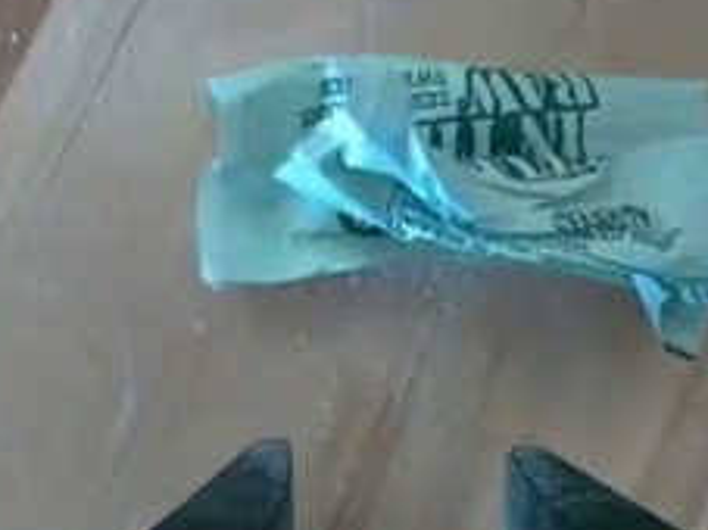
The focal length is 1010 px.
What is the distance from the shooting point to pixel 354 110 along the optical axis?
10.8 cm

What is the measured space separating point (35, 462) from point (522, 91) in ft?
0.22

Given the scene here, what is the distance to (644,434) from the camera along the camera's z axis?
0.13m

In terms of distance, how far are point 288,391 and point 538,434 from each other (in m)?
0.03

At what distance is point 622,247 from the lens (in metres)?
0.11

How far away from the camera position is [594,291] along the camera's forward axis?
0.412 ft

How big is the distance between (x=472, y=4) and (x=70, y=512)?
0.245ft

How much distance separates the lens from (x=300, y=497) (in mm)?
115

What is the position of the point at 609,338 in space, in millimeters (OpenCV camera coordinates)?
(31, 9, 126)

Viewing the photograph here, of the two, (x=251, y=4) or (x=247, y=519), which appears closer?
(x=247, y=519)

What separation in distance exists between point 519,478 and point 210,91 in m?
0.05

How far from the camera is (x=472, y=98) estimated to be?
0.364 ft

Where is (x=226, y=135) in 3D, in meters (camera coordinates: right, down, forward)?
(-0.014, -0.014, 0.111)

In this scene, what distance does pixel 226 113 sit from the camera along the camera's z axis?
11.1 cm

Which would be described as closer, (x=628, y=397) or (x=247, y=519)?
(x=247, y=519)

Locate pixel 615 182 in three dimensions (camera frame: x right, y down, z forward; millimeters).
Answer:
(29, -9, 115)

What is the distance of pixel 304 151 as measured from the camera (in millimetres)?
110

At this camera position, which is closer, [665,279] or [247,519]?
[247,519]

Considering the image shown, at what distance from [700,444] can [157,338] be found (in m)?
0.07

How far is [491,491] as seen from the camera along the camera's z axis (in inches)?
4.77
